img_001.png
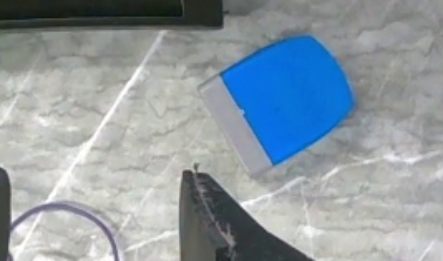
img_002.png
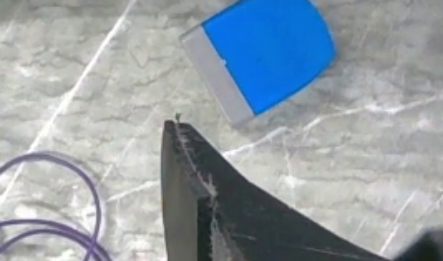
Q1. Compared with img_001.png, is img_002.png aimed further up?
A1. no

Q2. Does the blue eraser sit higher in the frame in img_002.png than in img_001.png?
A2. yes

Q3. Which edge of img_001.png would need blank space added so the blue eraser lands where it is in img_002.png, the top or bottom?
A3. bottom

